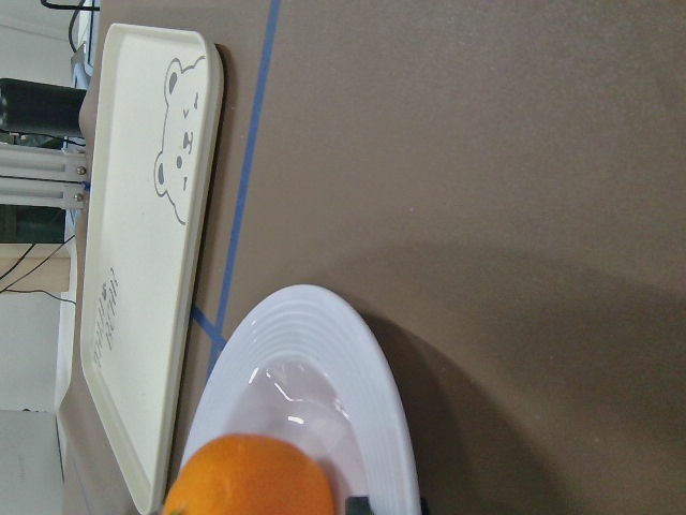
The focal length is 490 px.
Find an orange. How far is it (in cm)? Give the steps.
Location: (243, 474)
Opposite edges: (179, 474), (324, 474)
Span in pixels = 324 − 179 = 145 px
Real span ≈ 5.6 cm
Depth = focal length × real span ÷ span in pixels = 490 × 5.6 ÷ 145 = 18.9 cm
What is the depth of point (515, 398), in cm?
15.2
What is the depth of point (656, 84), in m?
0.121
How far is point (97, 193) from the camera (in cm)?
51.8
